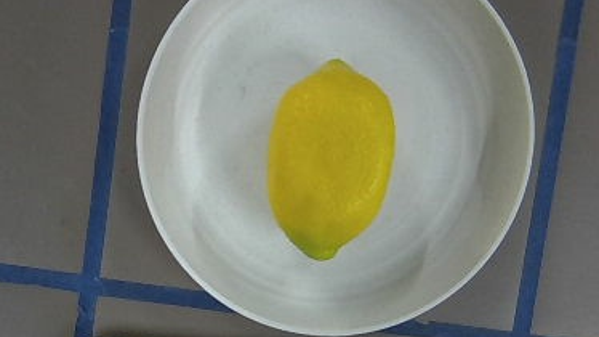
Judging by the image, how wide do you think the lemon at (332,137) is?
5.6 centimetres
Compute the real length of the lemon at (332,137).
9.2 centimetres
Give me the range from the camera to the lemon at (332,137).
33.6 centimetres
